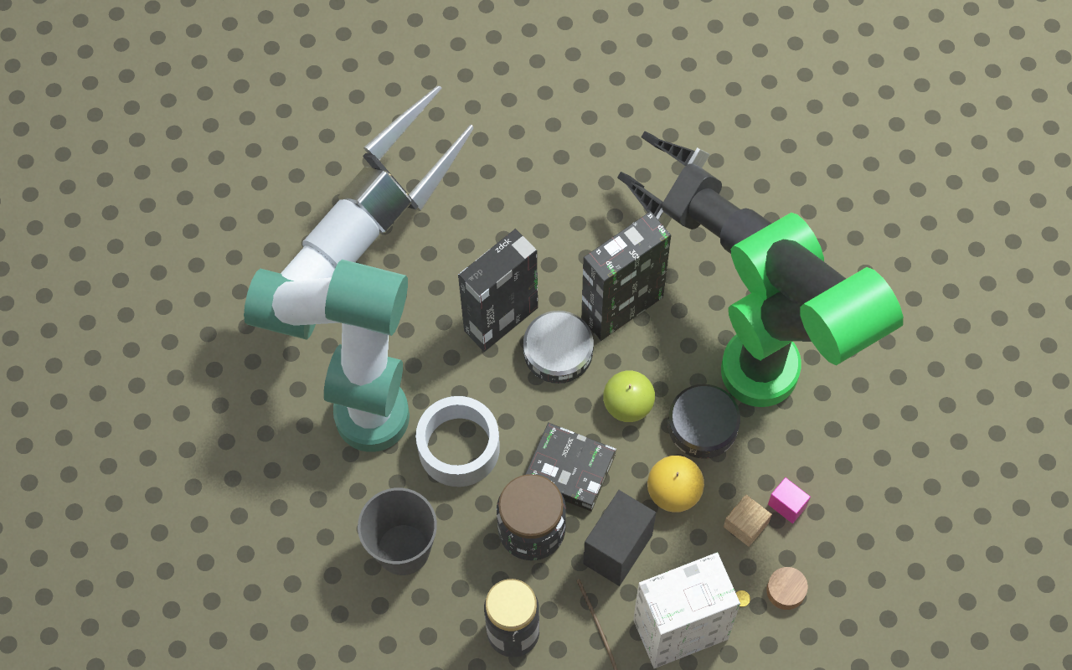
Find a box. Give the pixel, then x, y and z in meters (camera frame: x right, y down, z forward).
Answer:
(619, 538), at (0.094, 0.230, 2.273)

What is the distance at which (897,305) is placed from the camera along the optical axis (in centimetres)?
203.3

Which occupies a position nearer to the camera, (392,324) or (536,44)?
(392,324)

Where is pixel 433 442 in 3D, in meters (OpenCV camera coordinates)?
(-0.123, 0.129, 2.418)

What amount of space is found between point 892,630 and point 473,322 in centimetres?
60.9

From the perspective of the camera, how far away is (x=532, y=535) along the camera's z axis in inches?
89.47

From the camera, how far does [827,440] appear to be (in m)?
2.415

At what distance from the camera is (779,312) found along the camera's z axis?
86.26 inches

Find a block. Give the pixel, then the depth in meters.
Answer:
(789, 500), 2.344 meters

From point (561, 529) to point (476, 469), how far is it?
0.127 metres

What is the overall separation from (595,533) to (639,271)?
312 millimetres

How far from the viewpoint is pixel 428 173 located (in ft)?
8.047

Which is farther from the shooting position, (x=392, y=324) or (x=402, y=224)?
(x=402, y=224)

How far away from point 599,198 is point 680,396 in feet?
0.977

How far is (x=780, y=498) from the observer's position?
7.692ft

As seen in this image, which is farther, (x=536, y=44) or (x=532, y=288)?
(x=536, y=44)

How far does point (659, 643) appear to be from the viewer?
2198mm

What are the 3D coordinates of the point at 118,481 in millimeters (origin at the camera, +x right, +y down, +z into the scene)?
(-499, 175, 2403)

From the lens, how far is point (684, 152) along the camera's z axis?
2.391 m
